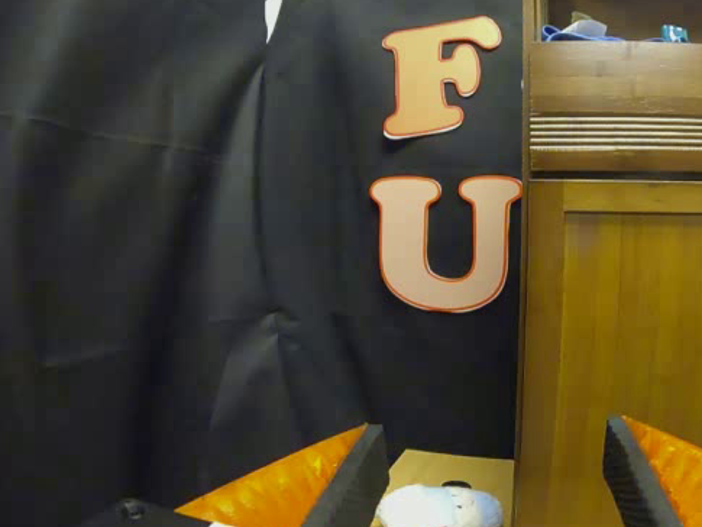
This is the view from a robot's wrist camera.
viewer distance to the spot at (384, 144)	1013 millimetres
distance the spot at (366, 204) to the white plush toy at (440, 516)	739 millimetres
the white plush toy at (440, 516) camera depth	603 millimetres
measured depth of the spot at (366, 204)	1046 millimetres
